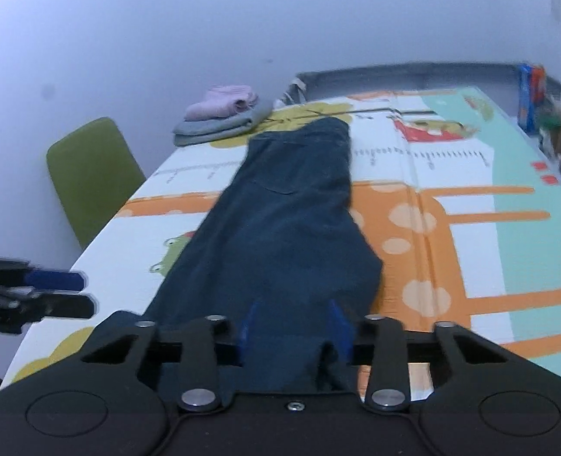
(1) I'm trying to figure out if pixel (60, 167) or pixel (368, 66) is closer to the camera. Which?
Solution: Pixel (60, 167).
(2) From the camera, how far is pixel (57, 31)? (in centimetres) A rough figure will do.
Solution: Approximately 110 cm.
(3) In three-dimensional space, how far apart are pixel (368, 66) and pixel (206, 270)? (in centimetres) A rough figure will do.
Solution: Best guess: 179 cm.
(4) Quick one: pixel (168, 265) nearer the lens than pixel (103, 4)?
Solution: Yes.
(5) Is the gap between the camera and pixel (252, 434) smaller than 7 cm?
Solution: Yes.
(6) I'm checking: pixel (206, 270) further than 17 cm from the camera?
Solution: Yes.
